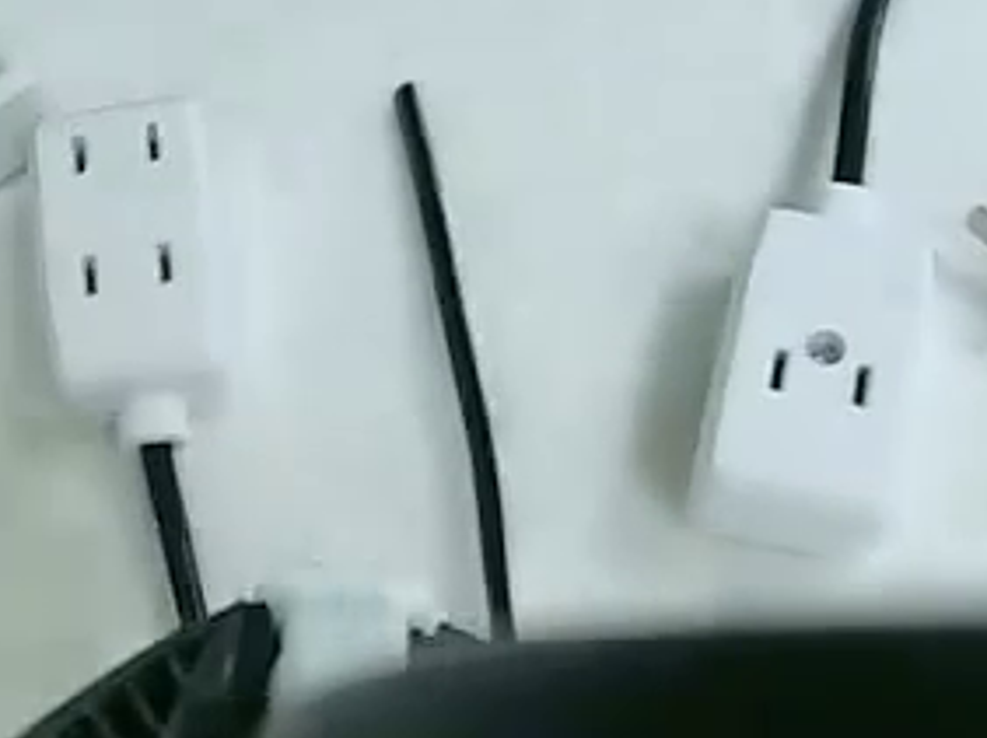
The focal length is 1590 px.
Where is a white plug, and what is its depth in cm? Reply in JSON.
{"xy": [810, 410], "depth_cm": 22.7}
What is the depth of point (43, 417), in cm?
25.9
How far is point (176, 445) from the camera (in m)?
0.251
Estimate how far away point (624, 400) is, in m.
0.251
